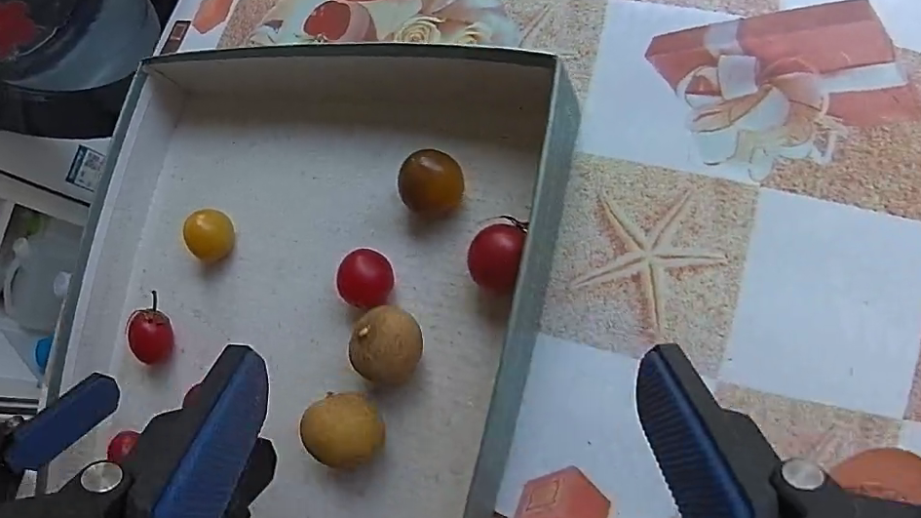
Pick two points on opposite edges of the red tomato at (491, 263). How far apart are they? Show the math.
Physical size ≈ 2.2 cm
Edge pixels: (486, 289), (502, 221)
Size in pixels = √((502 − 486)² + (289 − 221)²) = 70 px
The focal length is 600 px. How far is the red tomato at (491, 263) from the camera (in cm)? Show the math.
Distance from the camera = focal length × physical size / size in pixels = 600 × 2.2 / 70 = 18.9 cm
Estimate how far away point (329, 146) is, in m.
0.24
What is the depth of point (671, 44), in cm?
20.3
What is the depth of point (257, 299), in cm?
23.4
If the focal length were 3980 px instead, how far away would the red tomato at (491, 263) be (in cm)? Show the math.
Distance from the camera = focal length × physical size / size in pixels = 3980 × 2.2 / 70 = 125.1 cm
